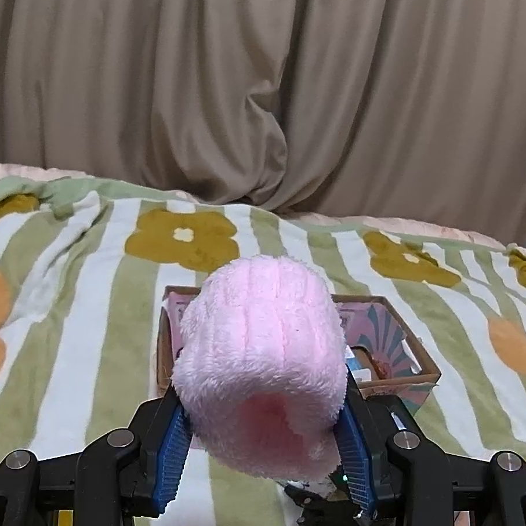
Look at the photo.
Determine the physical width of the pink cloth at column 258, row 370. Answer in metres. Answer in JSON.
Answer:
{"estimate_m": 0.049}
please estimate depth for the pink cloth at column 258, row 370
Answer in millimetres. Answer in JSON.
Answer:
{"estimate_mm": 93}
